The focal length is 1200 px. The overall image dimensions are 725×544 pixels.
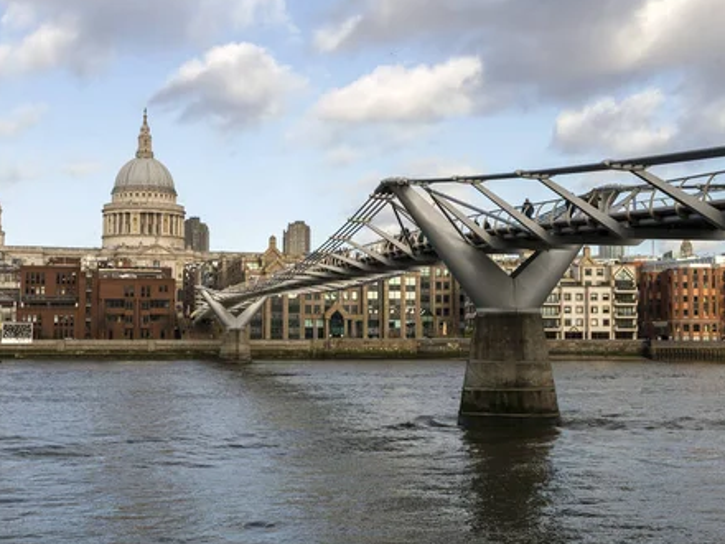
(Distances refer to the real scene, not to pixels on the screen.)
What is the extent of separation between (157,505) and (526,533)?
10.00 metres

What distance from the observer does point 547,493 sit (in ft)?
110

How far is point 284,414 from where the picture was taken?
6012 cm

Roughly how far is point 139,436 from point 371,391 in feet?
104

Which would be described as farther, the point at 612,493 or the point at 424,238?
the point at 424,238

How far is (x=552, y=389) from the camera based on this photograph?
52338 millimetres

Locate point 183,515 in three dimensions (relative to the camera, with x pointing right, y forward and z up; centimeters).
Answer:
(-455, 3041, -618)

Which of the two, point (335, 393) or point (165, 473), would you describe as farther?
point (335, 393)

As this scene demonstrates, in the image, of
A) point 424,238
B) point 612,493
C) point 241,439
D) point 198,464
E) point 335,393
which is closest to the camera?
point 612,493

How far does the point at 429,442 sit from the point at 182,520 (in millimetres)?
17974

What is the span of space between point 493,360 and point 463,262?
435 centimetres

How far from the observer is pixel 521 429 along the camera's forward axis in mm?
49113

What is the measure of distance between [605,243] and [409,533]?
19.3 m

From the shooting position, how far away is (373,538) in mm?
27495

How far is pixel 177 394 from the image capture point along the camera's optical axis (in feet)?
249

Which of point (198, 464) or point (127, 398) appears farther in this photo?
point (127, 398)

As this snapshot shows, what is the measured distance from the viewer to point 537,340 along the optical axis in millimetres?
50977

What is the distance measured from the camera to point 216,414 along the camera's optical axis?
60.5 metres

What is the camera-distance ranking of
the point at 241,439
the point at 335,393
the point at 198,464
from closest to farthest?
the point at 198,464, the point at 241,439, the point at 335,393

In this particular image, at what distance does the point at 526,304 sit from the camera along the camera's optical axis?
50.9 m

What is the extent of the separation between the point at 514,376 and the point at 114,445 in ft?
55.8

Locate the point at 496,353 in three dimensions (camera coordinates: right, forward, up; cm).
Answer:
(569, 5097, -346)

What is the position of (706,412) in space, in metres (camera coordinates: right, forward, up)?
(17.36, 60.96, -7.12)
